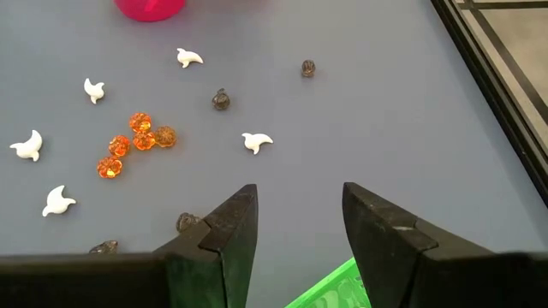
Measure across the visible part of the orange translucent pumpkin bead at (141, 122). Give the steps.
Actual span ~ 2.4 cm
Edges: (129, 122), (151, 122)
Apparent span = 151 - 129 = 22 px
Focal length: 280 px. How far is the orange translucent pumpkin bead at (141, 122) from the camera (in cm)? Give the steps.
Depth = focal length * actual span / apparent span = 280 * 2.4 / 22 = 30.5 cm
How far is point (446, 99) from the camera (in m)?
0.36
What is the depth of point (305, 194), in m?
0.29
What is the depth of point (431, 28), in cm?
41.8
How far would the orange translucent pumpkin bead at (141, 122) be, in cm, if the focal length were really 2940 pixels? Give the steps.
Depth = focal length * actual span / apparent span = 2940 * 2.4 / 22 = 320.7 cm
